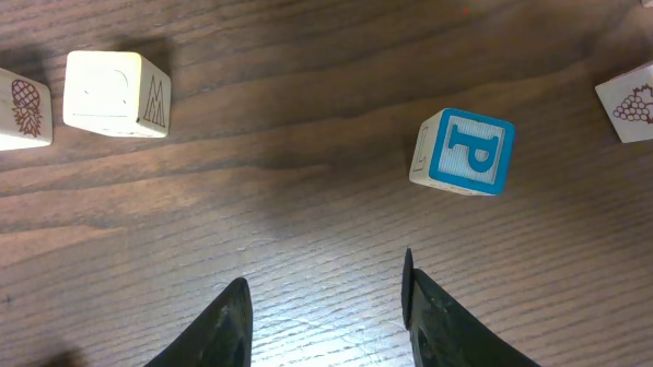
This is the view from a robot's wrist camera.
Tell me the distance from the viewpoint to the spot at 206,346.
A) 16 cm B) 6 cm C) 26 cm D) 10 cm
B)
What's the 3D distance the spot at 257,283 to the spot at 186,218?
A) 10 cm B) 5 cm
B)
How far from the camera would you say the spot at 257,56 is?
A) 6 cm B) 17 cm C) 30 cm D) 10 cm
B)
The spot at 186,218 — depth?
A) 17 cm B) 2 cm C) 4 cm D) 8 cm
A)
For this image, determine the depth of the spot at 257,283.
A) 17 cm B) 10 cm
A)
